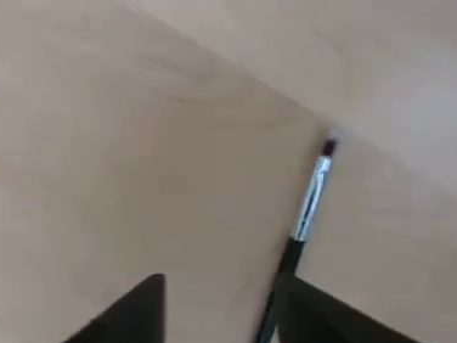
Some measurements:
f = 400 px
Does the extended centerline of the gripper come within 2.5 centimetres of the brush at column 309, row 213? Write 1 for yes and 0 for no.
0

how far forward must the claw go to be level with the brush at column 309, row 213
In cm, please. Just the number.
4

